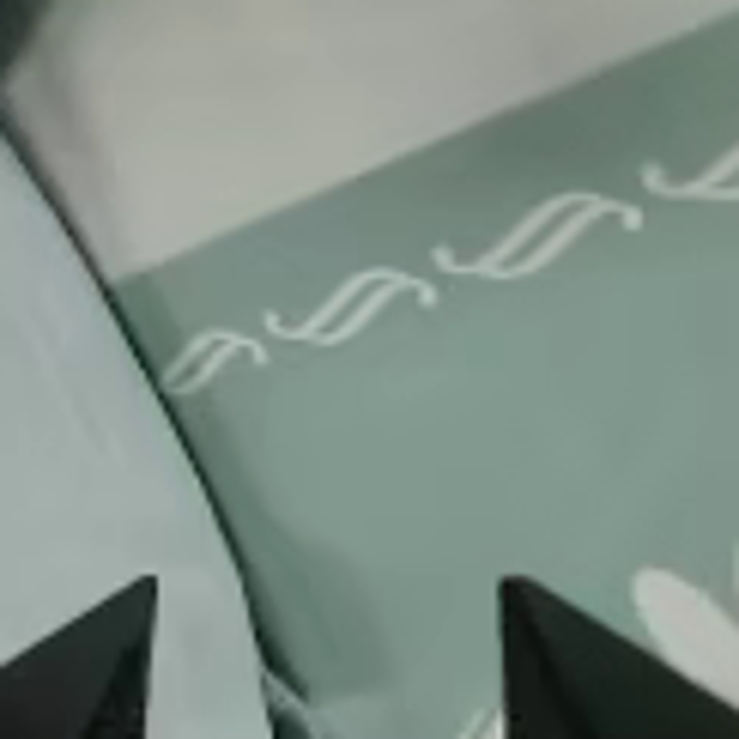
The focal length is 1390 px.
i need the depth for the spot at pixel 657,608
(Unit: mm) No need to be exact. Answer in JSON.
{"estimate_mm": 218}

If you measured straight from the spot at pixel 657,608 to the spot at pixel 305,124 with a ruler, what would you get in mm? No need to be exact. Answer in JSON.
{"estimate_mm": 93}

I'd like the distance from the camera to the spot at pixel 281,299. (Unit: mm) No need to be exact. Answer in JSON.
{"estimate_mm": 229}

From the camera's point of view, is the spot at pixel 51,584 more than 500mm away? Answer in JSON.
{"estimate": false}

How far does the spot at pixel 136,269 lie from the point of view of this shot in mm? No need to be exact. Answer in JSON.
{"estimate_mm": 242}

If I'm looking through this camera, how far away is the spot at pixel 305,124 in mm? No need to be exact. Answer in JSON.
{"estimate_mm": 215}

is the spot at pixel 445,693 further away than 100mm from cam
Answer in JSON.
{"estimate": true}

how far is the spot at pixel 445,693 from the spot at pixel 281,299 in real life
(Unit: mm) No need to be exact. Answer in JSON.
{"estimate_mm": 76}

